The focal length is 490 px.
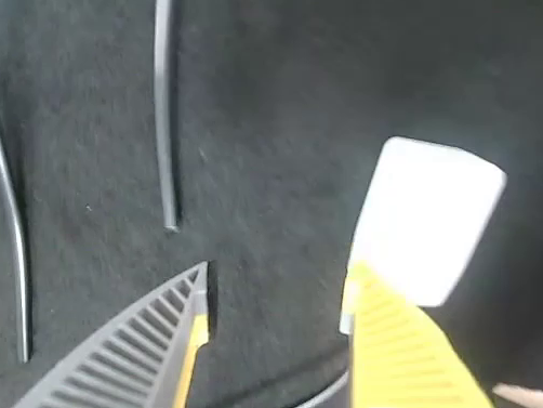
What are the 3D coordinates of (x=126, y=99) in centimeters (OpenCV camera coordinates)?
(-4.6, -3.3, 15.3)

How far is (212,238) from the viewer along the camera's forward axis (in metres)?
0.172

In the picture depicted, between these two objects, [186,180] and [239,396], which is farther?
[239,396]

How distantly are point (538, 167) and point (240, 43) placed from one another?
0.334 feet

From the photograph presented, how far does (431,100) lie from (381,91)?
1.5cm

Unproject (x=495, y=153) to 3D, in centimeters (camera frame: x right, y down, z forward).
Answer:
(7.1, -1.6, 16.1)

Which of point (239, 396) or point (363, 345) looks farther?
point (239, 396)

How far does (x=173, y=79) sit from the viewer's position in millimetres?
151

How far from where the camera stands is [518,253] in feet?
0.574

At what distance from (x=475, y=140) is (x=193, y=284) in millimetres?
101

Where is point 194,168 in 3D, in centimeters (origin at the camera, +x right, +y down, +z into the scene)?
(-2.6, -1.2, 16.2)

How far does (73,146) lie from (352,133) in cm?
9.1

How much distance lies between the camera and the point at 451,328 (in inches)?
7.33

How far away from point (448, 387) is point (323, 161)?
0.290 feet

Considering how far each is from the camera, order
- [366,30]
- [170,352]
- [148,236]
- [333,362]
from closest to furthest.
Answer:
1. [170,352]
2. [366,30]
3. [148,236]
4. [333,362]

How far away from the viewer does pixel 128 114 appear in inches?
6.09

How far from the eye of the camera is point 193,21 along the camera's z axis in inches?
5.68

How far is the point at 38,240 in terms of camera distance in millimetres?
172

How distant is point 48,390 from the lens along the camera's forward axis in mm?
82

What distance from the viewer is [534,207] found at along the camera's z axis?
0.553 ft

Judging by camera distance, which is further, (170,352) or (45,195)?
(45,195)

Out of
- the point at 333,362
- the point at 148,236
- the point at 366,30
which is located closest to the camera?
the point at 366,30

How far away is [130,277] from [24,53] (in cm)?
8.3
